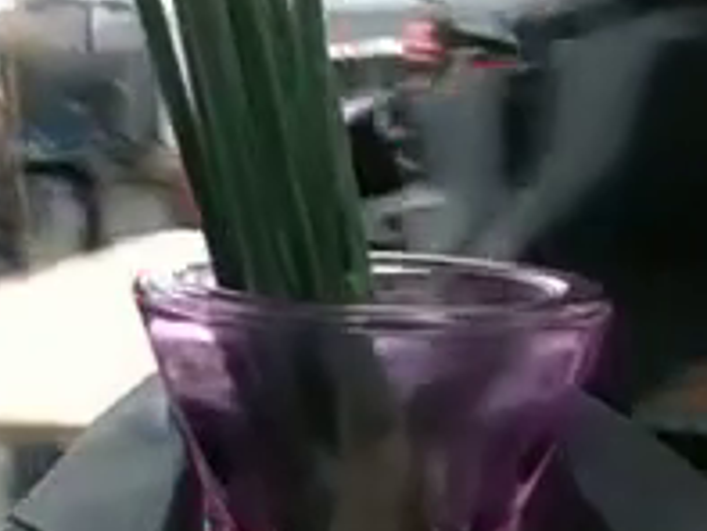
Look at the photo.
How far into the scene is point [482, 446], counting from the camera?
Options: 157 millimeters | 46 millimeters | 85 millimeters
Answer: 85 millimeters
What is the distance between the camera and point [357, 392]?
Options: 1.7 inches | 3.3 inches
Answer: 3.3 inches
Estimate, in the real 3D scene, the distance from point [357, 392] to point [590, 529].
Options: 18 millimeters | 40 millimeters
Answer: 18 millimeters
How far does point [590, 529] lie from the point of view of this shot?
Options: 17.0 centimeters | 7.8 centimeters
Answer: 7.8 centimeters
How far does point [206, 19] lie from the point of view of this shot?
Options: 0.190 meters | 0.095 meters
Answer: 0.095 meters
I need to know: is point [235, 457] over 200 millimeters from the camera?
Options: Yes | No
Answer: No
